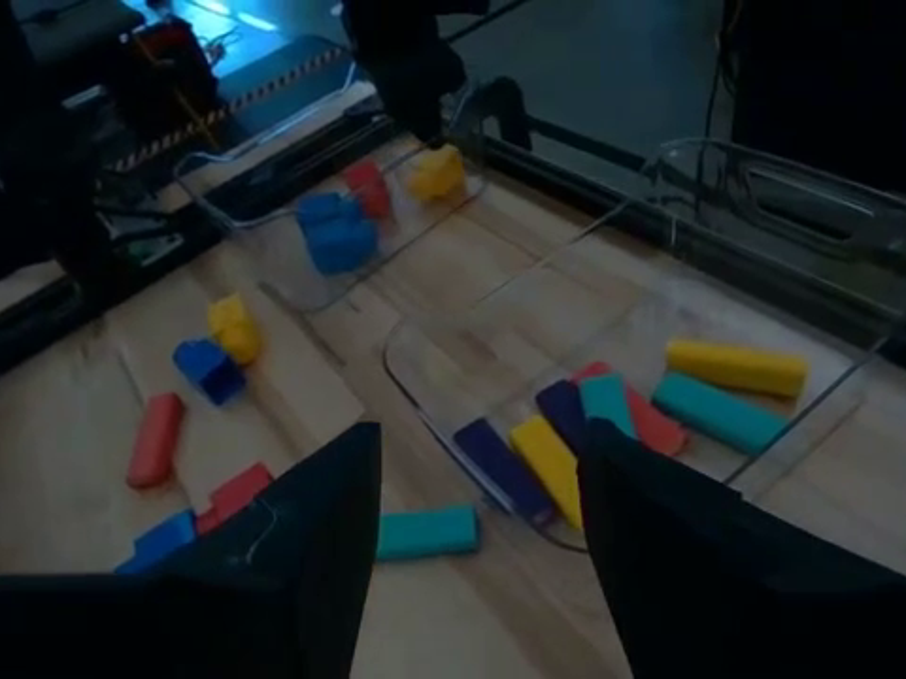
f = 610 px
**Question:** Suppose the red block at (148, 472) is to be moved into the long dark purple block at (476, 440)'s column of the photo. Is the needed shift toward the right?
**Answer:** yes

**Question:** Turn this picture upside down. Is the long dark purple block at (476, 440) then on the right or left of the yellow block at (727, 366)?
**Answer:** right

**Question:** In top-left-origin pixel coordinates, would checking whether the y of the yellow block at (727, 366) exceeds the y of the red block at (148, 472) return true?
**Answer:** no

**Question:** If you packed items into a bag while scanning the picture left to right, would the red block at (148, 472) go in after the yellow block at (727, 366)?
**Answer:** no

